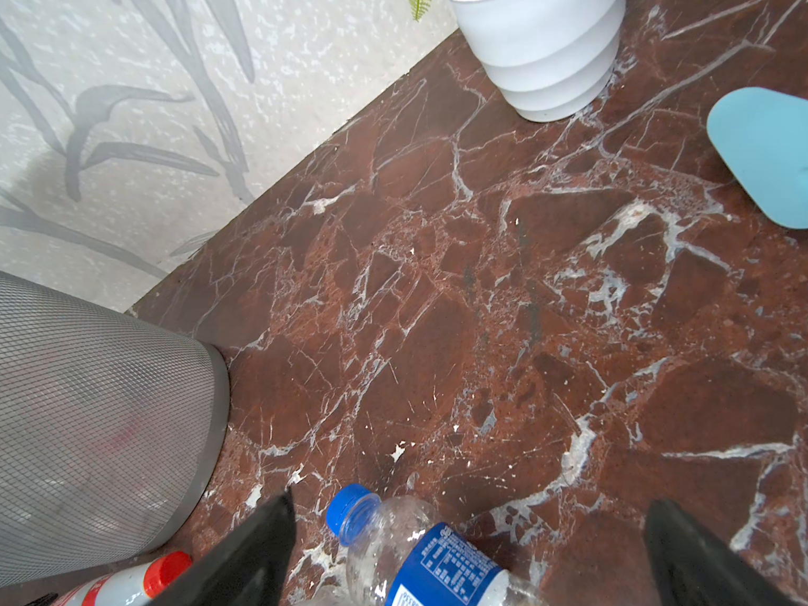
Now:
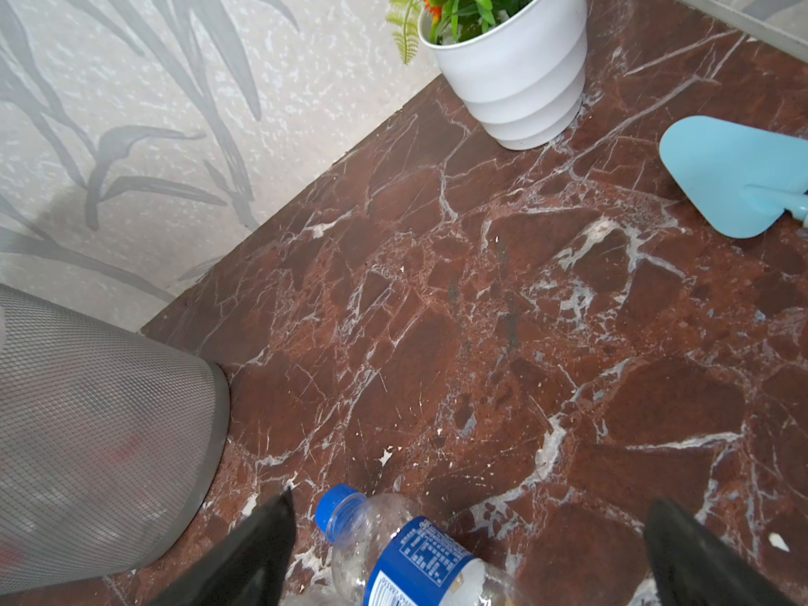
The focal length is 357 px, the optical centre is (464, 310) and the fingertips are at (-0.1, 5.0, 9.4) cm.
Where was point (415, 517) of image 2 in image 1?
[434, 523]
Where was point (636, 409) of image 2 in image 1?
[674, 413]
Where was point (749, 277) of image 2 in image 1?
[805, 272]
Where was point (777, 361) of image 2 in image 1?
out of view
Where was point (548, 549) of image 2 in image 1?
[575, 559]
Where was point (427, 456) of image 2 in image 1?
[443, 453]
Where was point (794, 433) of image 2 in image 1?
out of view
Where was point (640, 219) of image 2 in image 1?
[680, 203]
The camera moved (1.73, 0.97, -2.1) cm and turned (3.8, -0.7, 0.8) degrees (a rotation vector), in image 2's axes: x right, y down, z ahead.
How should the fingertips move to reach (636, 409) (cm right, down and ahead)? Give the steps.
Match in image 1: (674, 413)
Lens distortion: small
Without the rotation = (674, 413) rotated by (-3.8, 0.7, -0.8) degrees = (686, 437)
Shift in x = 686 - 636 = 50 px
Pixels from centre = 686 - 464 = 222 px
Depth = (focal length * move right - pixels from centre * move ahead) / shift = (357 * 1.73 - 222 * (-2.1)) / 50 = (617.61 - (-466.2)) / 50 = 1083.81 / 50 = 21.7 cm
Right of the camera: about 10.4 cm
Down from the camera: about 5.7 cm
From the fingertips = (right, down, depth) - fingertips = (10.4, 5.7, 21.7) - (-0.1, 5.0, 9.4) = (10.5, 0.7, 12.3) cm
If I closed now, would that point be between the fingertips? no
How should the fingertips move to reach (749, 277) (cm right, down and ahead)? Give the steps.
Match in image 1: (805, 272)
Lens distortion: small
Without the rotation = (805, 272) rotated by (-3.8, 0.7, -0.8) degrees = (811, 291)
Shift in x = 811 - 749 = 62 px
Pixels from centre = 811 - 464 = 347 px
Depth = (focal length * move right - pixels from centre * move ahead) / shift = (357 * 1.73 - 347 * (-2.1)) / 62 = (617.61 - (-728.7)) / 62 = 1346.31 / 62 = 21.7 cm
Right of the camera = (x - centre x) * depth / focal length = (749 - 464) * 21.7 / 357 = 17.3 cm
Down from the camera = (y - centre y) * depth / focal length = (277 - 310) * 21.7 / 357 = -2.0 cm
From the fingertips = (right, down, depth) - fingertips = (17.3, -2.0, 21.7) - (-0.1, 5.0, 9.4) = (17.4, -7.0, 12.3) cm
If I closed now, would that point be between the fingertips? no
